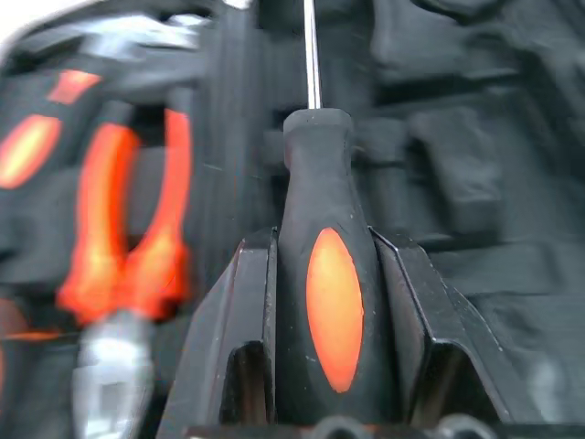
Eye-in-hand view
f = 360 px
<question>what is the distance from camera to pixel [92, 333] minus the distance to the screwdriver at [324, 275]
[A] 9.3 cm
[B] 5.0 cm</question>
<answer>B</answer>
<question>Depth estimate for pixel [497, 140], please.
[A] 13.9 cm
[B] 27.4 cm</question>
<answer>A</answer>
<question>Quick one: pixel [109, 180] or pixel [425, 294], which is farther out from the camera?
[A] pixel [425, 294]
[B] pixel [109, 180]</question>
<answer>B</answer>
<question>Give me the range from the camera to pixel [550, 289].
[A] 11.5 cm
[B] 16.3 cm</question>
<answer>A</answer>
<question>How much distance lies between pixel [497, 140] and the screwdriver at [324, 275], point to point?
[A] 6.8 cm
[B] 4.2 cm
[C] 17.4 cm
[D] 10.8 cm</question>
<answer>D</answer>
